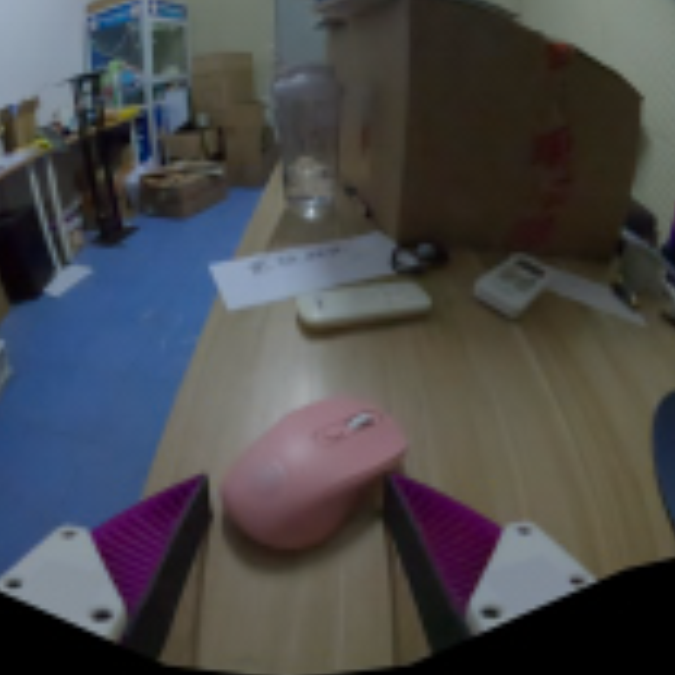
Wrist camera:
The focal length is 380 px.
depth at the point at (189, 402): 25 centimetres
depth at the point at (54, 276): 172 centimetres
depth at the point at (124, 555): 9 centimetres
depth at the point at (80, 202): 216 centimetres
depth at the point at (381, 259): 42 centimetres
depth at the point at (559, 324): 35 centimetres
